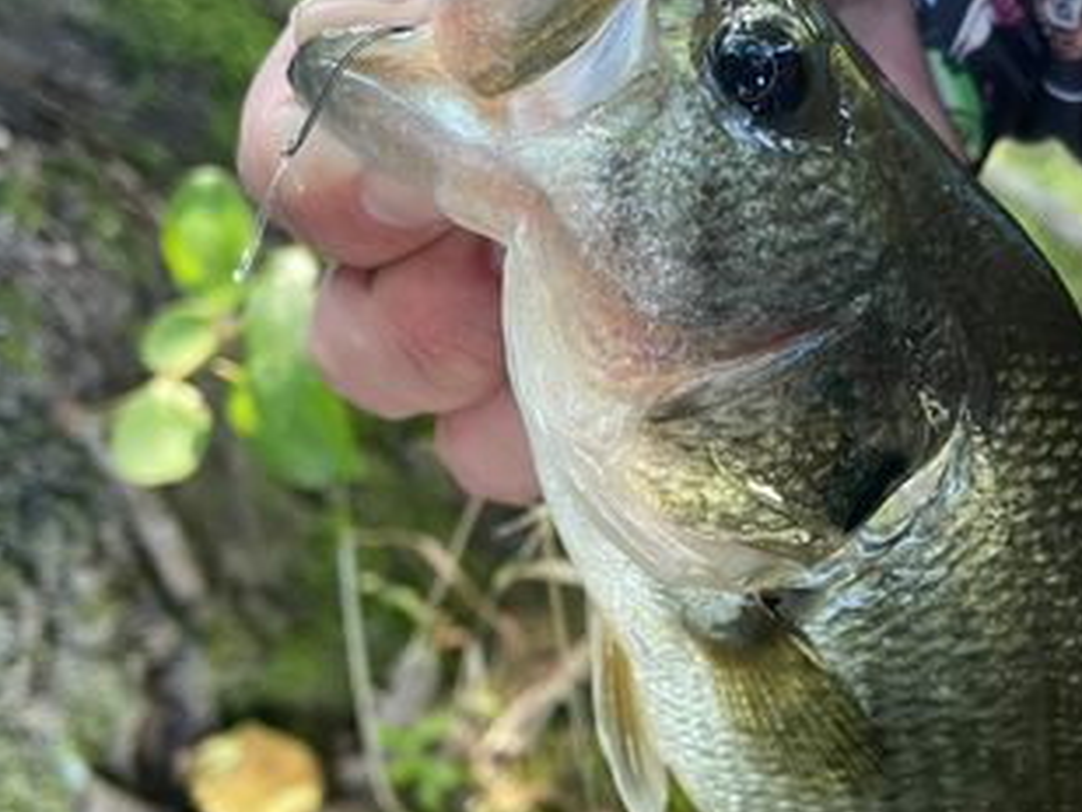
What's the camera depth reading for the green leaf at (288, 383)? Answer in a sentence.
The depth is 35.5 centimetres.

How far is the spot at pixel (754, 22) from me, looking through this camera? Tell me briefly.
22.4 centimetres, roughly.

distance camera the spot at pixel (660, 467)
Answer in a sentence.
It's roughly 24.5 centimetres from the lens.

Guess how far the spot at pixel (57, 722) is from the lens. Answer in a sentence.
It's 38.8 centimetres away.

Is the gap between the camera and the spot at pixel (814, 330) smaller than 50 centimetres? Reply YES or NO.
YES

